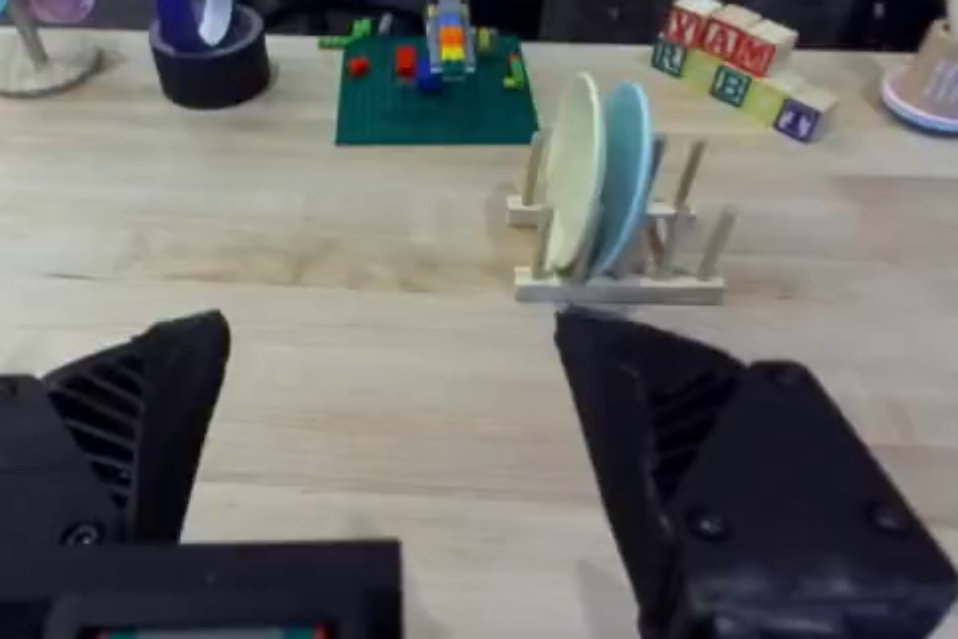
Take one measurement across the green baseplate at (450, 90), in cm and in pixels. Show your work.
Actual size: about 15.8 cm
Edges: (340, 90), (528, 90)
Apparent size = 528 - 340 = 188 px
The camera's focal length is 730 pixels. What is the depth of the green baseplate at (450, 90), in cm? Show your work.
Depth = focal length * actual size / apparent size = 730 * 15.8 / 188 = 61.4 cm
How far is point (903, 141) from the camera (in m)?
0.56
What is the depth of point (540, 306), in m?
0.45
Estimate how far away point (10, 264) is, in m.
0.48
